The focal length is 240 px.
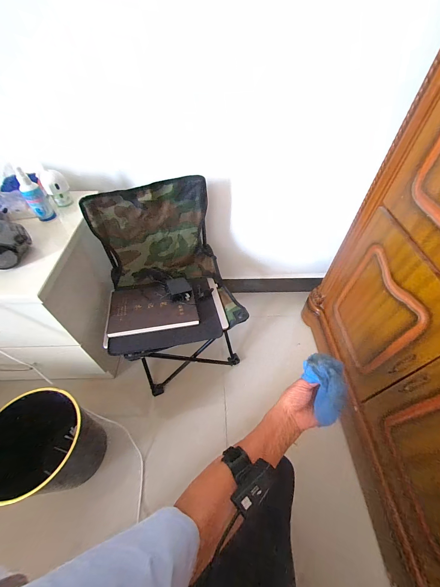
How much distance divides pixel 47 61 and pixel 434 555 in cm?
175.8

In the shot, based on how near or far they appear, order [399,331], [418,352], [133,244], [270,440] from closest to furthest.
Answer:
[270,440] < [418,352] < [399,331] < [133,244]

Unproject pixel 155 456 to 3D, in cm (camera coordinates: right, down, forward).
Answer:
(-19.8, 50.0, 73.8)

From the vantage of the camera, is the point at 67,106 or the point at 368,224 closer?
the point at 368,224

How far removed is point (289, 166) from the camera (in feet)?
2.887

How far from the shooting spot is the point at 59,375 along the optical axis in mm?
783

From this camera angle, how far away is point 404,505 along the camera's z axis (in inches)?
20.91

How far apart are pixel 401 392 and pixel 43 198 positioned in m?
0.961

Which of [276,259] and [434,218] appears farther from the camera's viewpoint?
[276,259]

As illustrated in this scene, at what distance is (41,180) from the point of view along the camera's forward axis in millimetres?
632

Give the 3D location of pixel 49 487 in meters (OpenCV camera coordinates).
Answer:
(-0.424, 0.482, 0.597)

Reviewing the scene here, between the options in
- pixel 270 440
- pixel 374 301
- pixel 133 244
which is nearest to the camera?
pixel 270 440

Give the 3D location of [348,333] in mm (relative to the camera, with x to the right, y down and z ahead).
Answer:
(398, 125, 743)

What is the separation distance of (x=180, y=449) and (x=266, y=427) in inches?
18.18

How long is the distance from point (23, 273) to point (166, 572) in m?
0.662

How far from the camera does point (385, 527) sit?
0.581 meters

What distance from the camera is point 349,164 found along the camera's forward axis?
32.30 inches

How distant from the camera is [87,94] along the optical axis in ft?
3.132

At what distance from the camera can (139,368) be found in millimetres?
981

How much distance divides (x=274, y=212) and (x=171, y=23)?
0.971 meters

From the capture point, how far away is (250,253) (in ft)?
3.195

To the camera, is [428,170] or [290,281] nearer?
[428,170]

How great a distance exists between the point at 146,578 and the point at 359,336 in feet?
2.216
